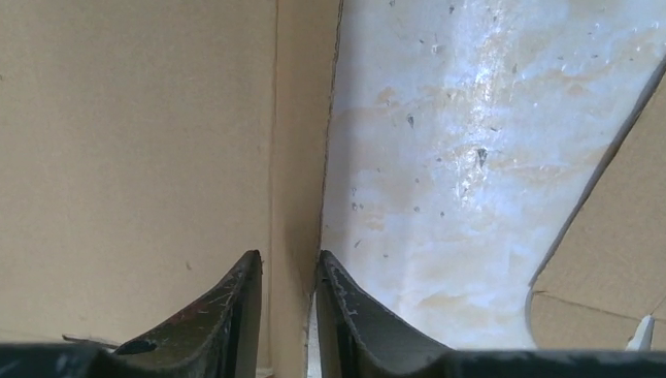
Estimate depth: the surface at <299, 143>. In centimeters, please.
Its depth is about 17.1 cm.
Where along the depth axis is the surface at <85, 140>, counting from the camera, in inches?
7.1 in or so.
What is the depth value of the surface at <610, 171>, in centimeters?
It's about 16.6 cm away.
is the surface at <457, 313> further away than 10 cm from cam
yes
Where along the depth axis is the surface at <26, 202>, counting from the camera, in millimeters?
196 mm.
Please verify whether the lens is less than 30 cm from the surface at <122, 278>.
yes
